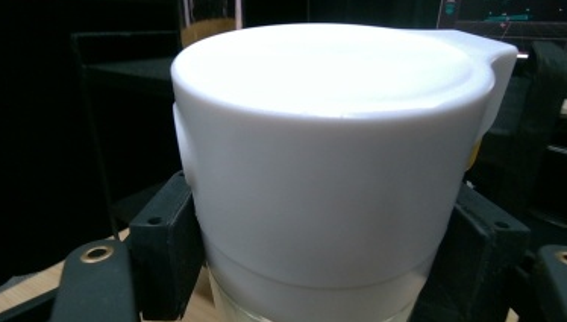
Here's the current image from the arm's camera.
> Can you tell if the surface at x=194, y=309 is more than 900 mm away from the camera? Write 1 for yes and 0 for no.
0
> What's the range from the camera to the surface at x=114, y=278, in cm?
5.9 cm.
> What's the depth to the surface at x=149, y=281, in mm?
72 mm.
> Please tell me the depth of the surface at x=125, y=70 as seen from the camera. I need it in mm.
316 mm.
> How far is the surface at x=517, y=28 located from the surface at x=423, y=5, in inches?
26.3 in.
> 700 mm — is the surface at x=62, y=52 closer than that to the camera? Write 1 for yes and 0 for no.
0
